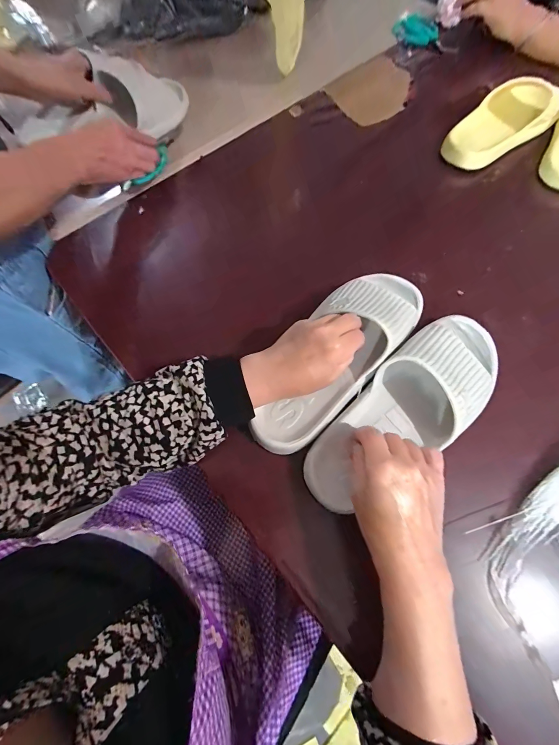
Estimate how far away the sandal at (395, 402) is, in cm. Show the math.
Endpoints: (317, 502), (488, 332)
True size ≈ 25.6 cm
Size in the image = sqrt((488 - 317)^2 + (502 - 332)^2) = 241 px
Focal length ≈ 310 px
Distance from the camera = focal length * true size / size in the image = 310 * 25.6 / 241 = 32.9 cm
